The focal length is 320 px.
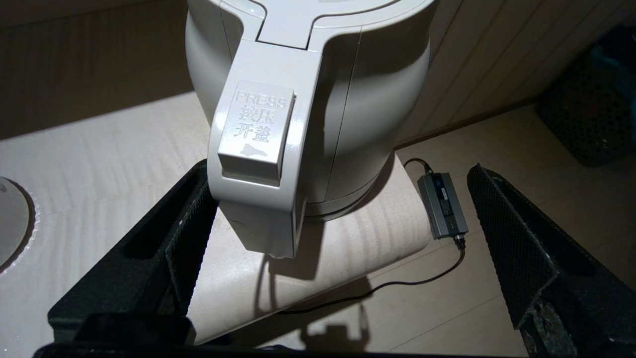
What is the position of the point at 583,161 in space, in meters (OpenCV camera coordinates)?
(1.005, -0.068, 1.203)

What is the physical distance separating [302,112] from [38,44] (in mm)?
383

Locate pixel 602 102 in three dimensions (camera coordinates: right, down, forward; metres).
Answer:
(0.912, -0.250, 1.019)

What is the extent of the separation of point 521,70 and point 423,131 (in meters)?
0.35

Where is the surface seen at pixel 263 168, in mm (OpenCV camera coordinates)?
(-17, -3, 96)

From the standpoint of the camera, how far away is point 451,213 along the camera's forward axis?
105.7 cm

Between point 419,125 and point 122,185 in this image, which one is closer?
point 122,185

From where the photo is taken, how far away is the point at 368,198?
0.978 feet

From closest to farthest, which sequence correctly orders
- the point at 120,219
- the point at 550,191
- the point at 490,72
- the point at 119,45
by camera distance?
the point at 120,219, the point at 119,45, the point at 490,72, the point at 550,191

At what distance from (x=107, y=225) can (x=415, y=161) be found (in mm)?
1093

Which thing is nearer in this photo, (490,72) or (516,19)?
(516,19)

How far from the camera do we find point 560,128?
121.1cm

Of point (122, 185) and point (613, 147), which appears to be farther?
point (613, 147)

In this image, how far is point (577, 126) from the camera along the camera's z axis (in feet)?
3.75

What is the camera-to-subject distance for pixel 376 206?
0.30 m

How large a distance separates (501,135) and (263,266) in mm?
1258

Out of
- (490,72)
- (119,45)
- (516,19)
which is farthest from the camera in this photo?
(490,72)

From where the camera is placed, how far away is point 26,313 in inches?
8.60

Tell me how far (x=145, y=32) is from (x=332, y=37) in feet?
1.04

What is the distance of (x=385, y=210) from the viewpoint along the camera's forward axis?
0.972 feet

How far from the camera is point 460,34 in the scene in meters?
0.71

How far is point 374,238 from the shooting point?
28.8 cm

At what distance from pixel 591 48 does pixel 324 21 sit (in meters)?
1.33
